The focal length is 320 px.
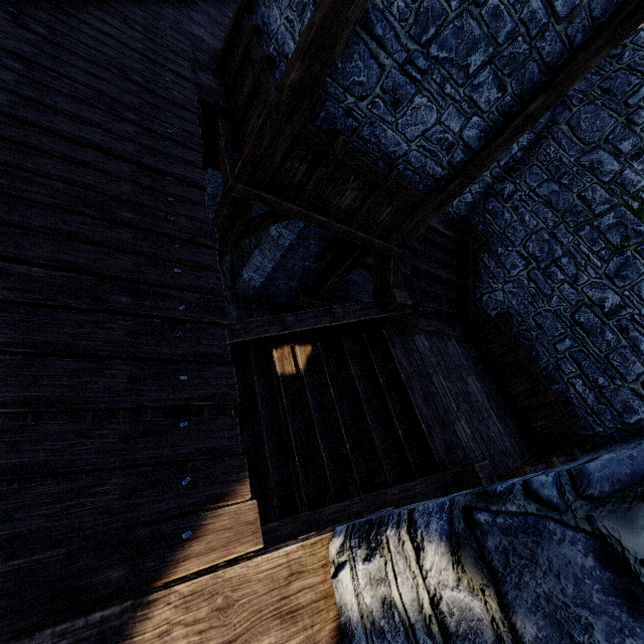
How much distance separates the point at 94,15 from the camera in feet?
12.6

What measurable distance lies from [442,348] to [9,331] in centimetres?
675

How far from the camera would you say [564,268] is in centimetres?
682

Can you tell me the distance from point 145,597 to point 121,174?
2856mm

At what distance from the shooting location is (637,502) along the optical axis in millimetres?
934

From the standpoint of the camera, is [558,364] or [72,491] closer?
[72,491]

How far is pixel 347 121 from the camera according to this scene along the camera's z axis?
12.8 ft

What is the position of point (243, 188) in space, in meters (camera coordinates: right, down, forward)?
(-1.02, -1.71, 4.14)

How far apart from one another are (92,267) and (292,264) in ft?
20.0

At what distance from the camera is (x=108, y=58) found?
3.48 m

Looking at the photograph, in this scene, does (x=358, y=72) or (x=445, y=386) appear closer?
(x=358, y=72)

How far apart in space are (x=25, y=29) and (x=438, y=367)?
7083 mm

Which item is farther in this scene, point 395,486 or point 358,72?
point 395,486

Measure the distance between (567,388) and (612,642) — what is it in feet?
22.8

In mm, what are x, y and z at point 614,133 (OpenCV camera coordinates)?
(5840, -3770, 6434)

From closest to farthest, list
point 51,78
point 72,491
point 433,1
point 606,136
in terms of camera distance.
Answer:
point 72,491 → point 51,78 → point 433,1 → point 606,136

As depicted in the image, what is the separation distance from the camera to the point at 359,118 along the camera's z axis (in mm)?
3922

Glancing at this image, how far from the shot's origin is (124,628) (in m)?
1.28

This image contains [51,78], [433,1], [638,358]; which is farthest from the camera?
[638,358]

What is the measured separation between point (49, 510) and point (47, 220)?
172cm

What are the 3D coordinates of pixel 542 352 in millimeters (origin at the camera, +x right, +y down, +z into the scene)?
(4751, 660, 6926)

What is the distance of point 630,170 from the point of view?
6.17 m

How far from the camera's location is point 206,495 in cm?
172
